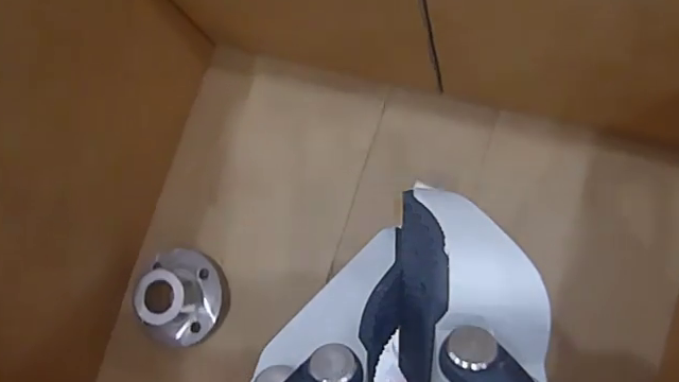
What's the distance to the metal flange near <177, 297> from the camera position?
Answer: About 27.1 centimeters.
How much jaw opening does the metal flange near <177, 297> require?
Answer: About 4.8 centimeters.
